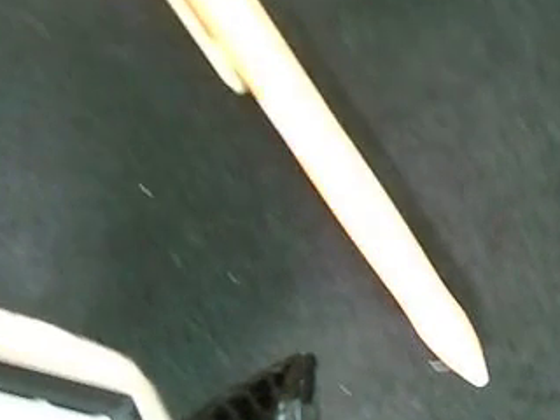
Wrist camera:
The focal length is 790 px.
(1) the depth at the yellow pen near (301, 137), in inches? Format: JSON
Solution: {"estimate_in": 6.6}
(2) How far does the camera sit from point (9, 195), in inches? Format: JSON
Solution: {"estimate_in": 7.3}
(3) From where this photo was taken, how far away is point (20, 373), in inches? Format: JSON
Solution: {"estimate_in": 8.0}
